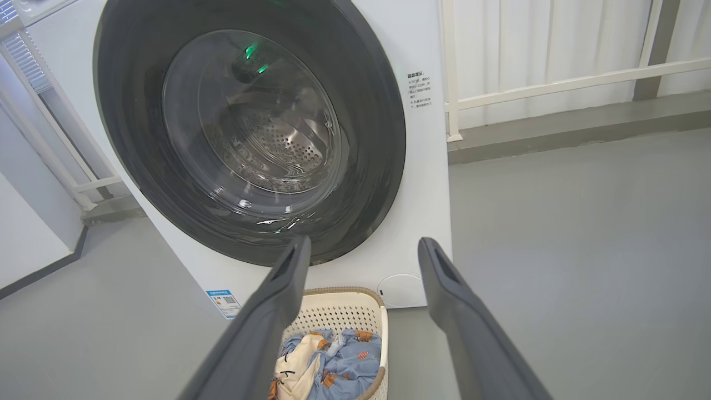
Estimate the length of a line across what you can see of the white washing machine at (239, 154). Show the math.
Physical span ≈ 55.8 cm
Edge pixels: (111, 160), (445, 145)
Apparent span = sqrt((445 - 111)^2 + (160 - 145)^2) = 334 px
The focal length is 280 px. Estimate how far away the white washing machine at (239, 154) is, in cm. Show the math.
Depth = focal length * physical span / apparent span = 280 * 55.8 / 334 = 46.8 cm
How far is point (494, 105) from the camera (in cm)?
120.5
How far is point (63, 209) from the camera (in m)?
1.279
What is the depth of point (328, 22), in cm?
29.9
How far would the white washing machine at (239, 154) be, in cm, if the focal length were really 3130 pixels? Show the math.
Depth = focal length * physical span / apparent span = 3130 * 55.8 / 334 = 522.9 cm
